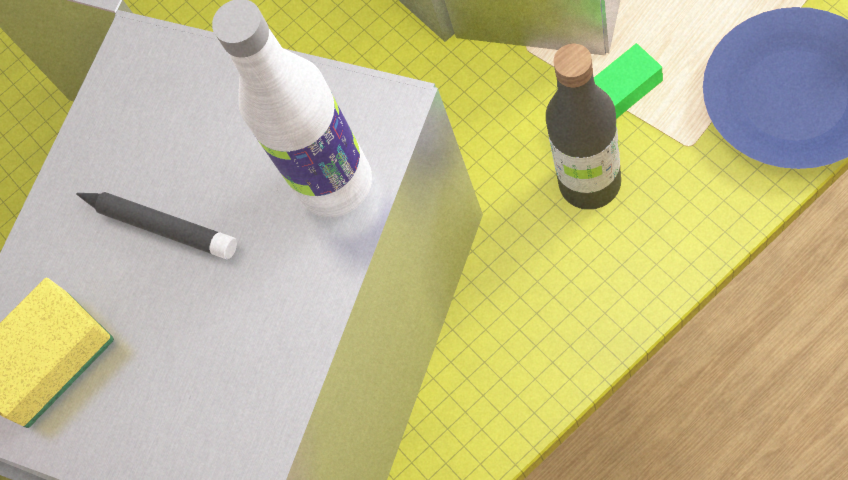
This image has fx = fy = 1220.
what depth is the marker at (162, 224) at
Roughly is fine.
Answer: roughly 93cm
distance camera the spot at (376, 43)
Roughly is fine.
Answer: roughly 128cm
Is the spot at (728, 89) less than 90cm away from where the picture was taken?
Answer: no
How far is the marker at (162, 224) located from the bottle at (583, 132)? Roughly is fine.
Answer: roughly 35cm
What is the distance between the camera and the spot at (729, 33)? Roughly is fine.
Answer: roughly 118cm
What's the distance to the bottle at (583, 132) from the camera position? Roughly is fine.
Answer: roughly 103cm
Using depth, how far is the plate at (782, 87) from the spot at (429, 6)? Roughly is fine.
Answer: roughly 35cm
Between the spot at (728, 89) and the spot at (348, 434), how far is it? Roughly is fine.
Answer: roughly 50cm
